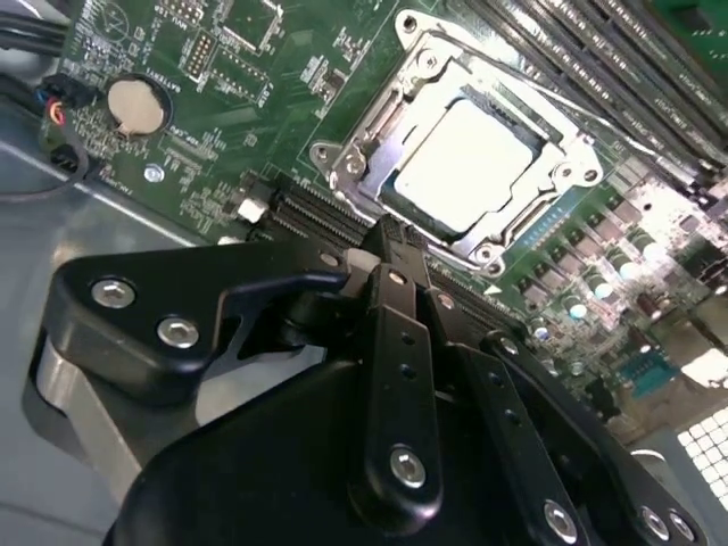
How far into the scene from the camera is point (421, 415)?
0.07m

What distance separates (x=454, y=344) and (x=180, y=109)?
13.6cm

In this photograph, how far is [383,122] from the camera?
0.17m

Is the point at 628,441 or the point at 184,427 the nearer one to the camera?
the point at 184,427

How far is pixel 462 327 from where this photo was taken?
0.12m

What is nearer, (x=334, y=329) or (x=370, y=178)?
(x=334, y=329)

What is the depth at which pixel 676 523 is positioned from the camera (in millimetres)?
79

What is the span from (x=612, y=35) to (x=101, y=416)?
18.2 cm

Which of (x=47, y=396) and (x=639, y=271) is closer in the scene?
(x=47, y=396)

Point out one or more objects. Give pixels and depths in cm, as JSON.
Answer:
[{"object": "cpu cover", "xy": [535, 209], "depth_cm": 18.6}]

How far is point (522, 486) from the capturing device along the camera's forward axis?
0.220 ft

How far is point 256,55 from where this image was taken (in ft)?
0.52

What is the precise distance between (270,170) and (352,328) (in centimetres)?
9.4

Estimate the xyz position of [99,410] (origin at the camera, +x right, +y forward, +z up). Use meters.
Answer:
(-0.038, 0.065, -0.020)

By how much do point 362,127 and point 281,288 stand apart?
0.305 feet

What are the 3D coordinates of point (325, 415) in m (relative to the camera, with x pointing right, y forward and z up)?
(-0.006, 0.073, -0.023)

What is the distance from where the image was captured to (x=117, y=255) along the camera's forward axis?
7.8 cm

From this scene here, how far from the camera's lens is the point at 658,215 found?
0.19 m
